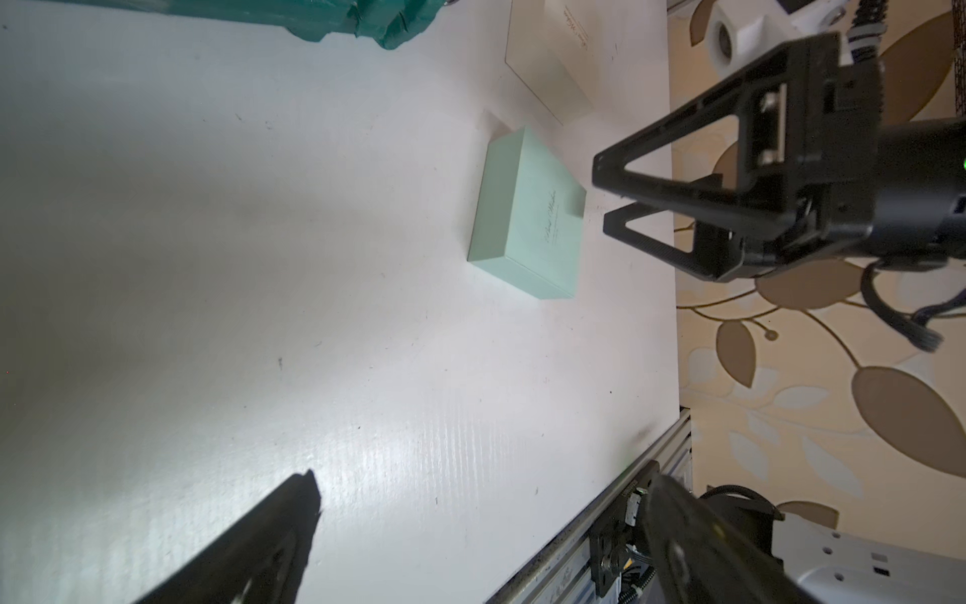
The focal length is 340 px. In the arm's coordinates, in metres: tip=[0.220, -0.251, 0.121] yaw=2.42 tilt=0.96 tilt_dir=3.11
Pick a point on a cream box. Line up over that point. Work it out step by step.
Cream box: pixel (549, 67)
Going straight down, the gripper lands at: (319, 421)
Gap right in the image ≈ 0.156 m
Gap up in the image ≈ 0.242 m
Image right, in the arm's axes = (cos(yaw), sin(yaw)) = (cos(2.42), sin(2.42)) = (-0.751, 0.661)
Image up, in the arm's axes = (-sin(yaw), cos(yaw)) = (-0.661, -0.751)
Move = gap right · image right + gap up · image up = 0.156 · (-0.751, 0.661) + 0.242 · (-0.661, -0.751) = (-0.277, -0.079) m
Target = tip + move = (0.220, -0.251) + (-0.277, -0.079) = (-0.057, -0.330) m
Distance to move = √((-0.277)² + (-0.079)²) = 0.288 m
Lined up before moving (within 0.02 m)? 0.288 ≥ 0.02, so no
